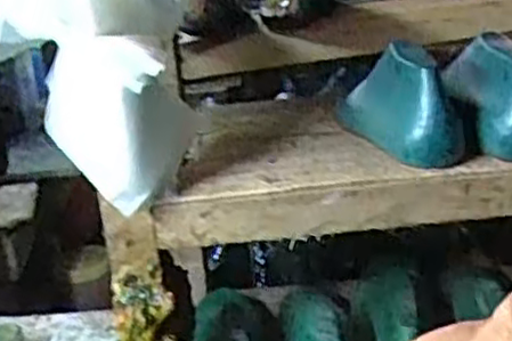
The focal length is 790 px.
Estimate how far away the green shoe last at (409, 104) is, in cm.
74.5
